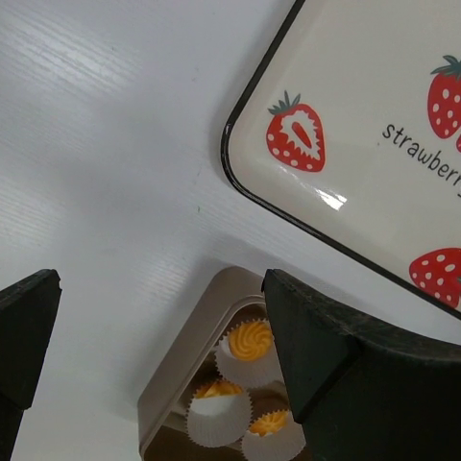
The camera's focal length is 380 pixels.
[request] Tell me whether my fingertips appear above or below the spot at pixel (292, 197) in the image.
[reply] Below
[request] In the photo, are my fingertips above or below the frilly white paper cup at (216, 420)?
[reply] Above
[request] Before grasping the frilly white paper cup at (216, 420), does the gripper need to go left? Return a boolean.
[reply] False
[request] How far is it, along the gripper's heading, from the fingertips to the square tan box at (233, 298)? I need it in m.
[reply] 0.063 m
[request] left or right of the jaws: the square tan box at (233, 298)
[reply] Right
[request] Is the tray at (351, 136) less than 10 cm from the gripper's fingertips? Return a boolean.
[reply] False
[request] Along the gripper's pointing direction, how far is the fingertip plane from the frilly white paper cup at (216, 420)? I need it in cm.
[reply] 1.1 cm
